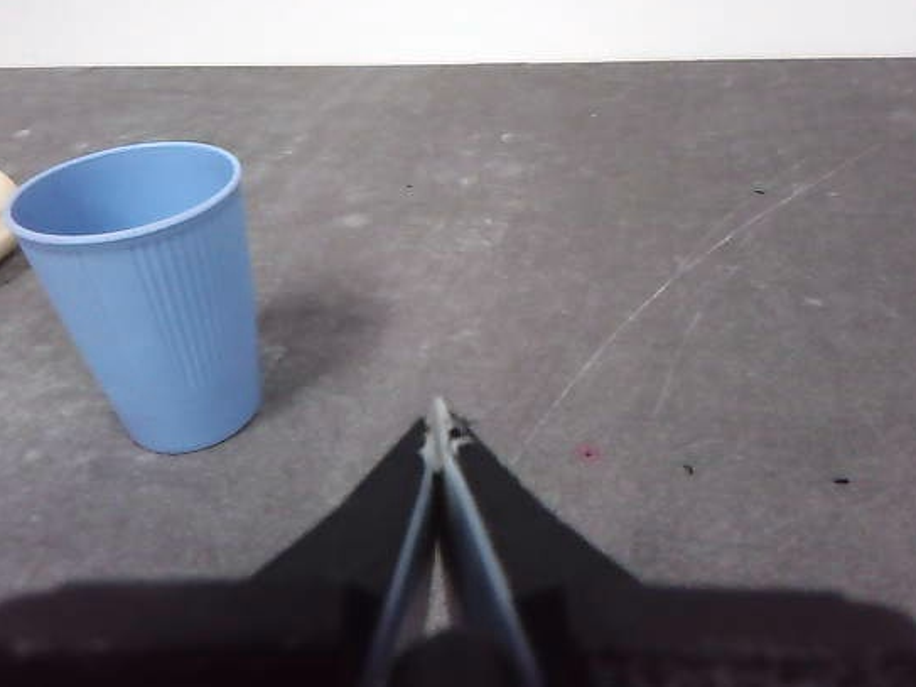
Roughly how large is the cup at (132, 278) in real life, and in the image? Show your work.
Real size ≈ 12.8 cm
Opposite edges: (118, 147), (151, 449)
Size in pixels = √((151 - 118)² + (449 - 147)²) = 304 px
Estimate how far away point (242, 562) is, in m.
0.262
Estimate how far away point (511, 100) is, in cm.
64.8
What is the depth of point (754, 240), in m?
0.419
